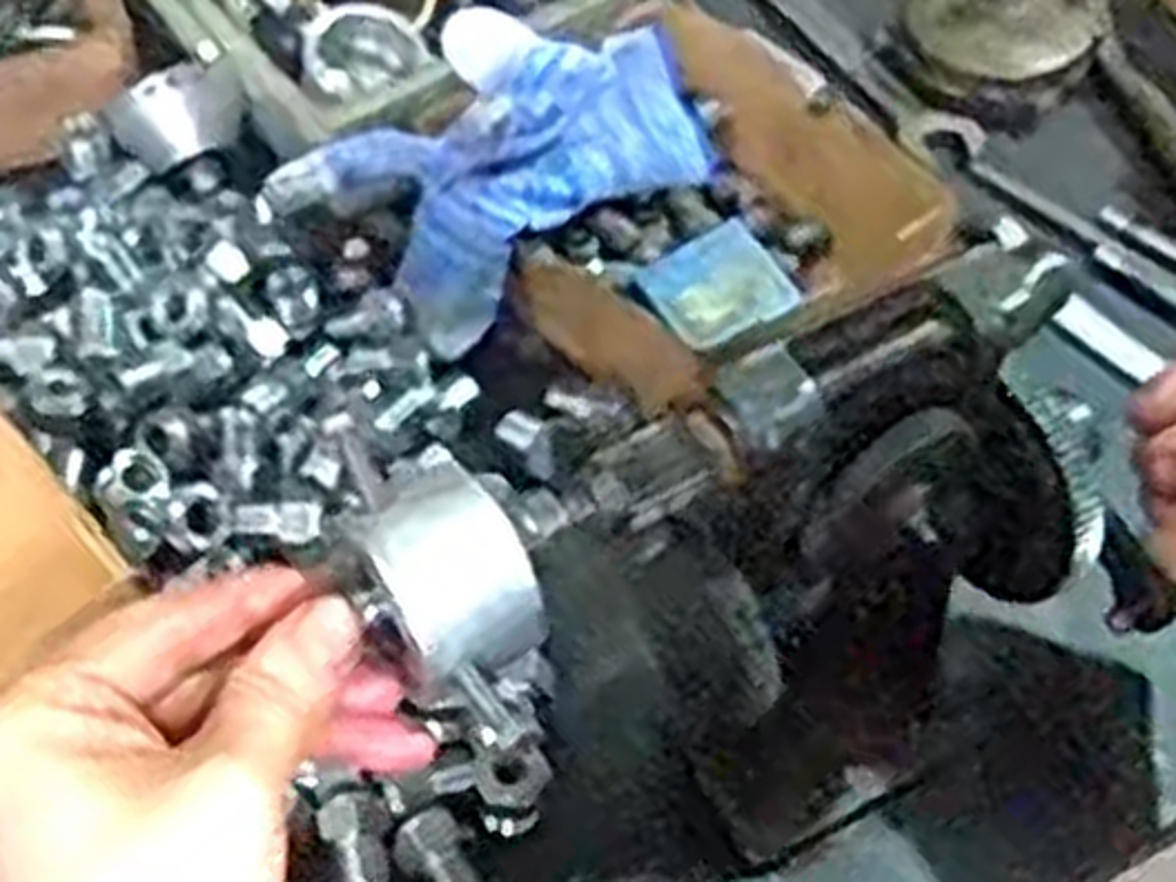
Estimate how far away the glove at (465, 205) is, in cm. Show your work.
Edge pixels: (263, 199), (719, 159)
Real size ≈ 16.4 cm
Apparent size = √((719 - 263)² + (199 - 159)²) = 458 px
Focal length ≈ 1680 px
Distance = focal length · real size / apparent size = 1680 · 16.4 / 458 = 60.2 cm
